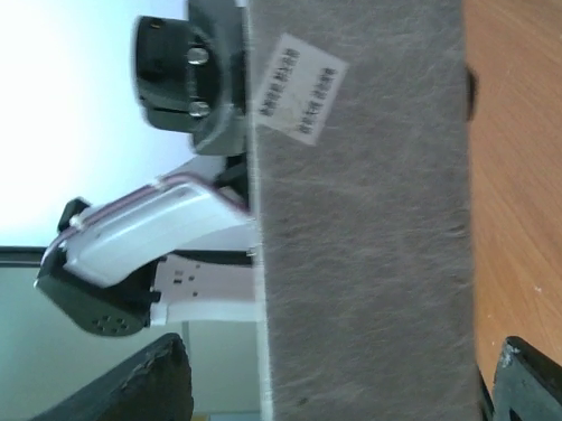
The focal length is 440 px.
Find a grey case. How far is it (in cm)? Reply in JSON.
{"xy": [364, 255], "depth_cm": 12.6}
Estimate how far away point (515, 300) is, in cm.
40.6
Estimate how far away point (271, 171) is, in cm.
12.0
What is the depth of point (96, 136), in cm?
67.2
